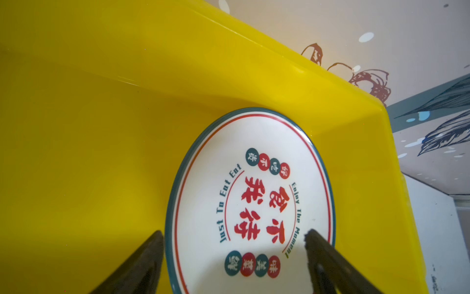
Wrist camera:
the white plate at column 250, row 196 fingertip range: 3 inches
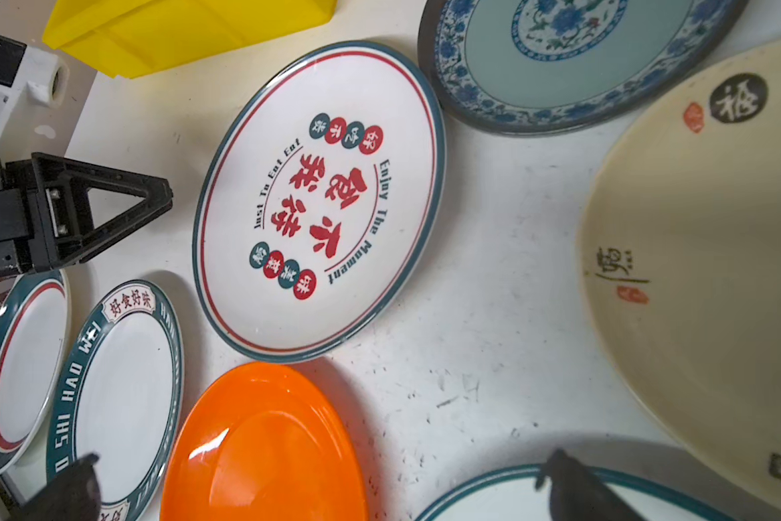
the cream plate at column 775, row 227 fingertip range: 7 inches
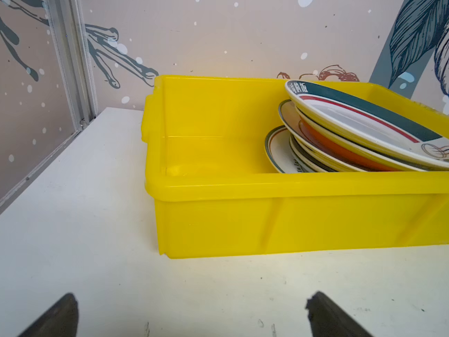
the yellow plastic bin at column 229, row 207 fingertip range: 4 inches
